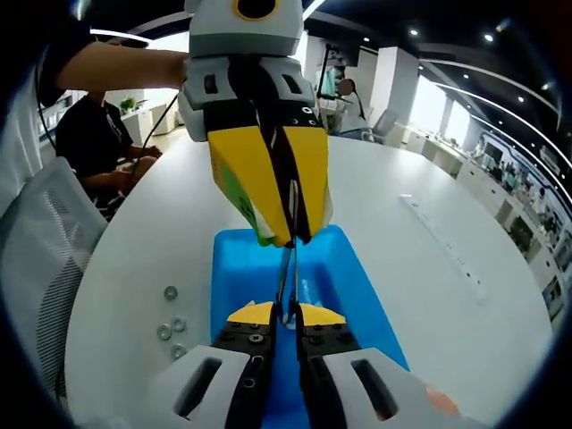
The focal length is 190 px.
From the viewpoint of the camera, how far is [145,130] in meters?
2.25

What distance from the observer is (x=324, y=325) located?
0.266 ft

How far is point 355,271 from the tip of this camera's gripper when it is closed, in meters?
0.06

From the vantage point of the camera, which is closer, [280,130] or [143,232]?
[280,130]

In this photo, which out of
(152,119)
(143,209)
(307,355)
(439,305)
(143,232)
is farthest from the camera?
(152,119)

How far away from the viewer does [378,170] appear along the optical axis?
48.1cm

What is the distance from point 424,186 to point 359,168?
230 millimetres

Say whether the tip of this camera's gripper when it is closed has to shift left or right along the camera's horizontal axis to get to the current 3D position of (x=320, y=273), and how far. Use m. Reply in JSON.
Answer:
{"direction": "right", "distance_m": 0.031}

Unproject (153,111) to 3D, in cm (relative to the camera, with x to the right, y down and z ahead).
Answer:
(-263.6, -210.7, 254.1)

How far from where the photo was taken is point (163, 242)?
0.20 meters

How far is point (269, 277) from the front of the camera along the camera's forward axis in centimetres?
18.8

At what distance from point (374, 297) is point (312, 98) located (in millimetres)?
142

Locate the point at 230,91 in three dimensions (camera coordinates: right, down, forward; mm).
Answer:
(-29, -63, 75)

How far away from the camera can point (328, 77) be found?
1.38 metres

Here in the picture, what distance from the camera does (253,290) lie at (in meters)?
0.17

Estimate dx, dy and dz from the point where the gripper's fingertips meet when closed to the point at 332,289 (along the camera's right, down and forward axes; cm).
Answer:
(4.1, 1.0, 5.5)

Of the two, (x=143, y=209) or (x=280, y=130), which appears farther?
(x=143, y=209)

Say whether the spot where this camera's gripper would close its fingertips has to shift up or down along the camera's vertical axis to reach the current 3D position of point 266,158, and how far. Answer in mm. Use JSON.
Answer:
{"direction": "up", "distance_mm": 84}

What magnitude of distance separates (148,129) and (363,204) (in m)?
3.69

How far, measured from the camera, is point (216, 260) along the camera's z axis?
0.14 meters

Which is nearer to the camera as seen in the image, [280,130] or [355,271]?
[280,130]

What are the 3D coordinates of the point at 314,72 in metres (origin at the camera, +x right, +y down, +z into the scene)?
(0.532, -2.984, 2.991)

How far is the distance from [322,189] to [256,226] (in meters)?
0.03

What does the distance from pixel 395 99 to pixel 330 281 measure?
425.9cm

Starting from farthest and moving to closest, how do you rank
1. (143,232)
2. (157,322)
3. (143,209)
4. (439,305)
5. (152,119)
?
1. (152,119)
2. (143,209)
3. (143,232)
4. (439,305)
5. (157,322)

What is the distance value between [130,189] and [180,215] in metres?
0.63

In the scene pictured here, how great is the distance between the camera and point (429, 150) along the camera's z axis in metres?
2.10
